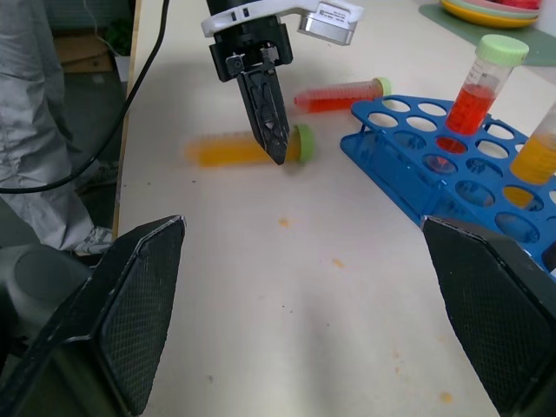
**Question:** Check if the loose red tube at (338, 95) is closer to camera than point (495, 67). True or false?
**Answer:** False

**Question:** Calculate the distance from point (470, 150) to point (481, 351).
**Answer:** Around 9.7 inches

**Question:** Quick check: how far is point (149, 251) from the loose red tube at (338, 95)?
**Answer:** Around 13.3 inches

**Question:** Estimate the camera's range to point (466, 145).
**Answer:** Around 11.2 inches

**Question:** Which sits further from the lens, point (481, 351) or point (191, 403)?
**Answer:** Point (191, 403)

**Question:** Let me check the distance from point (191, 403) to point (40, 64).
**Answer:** Around 37.6 inches

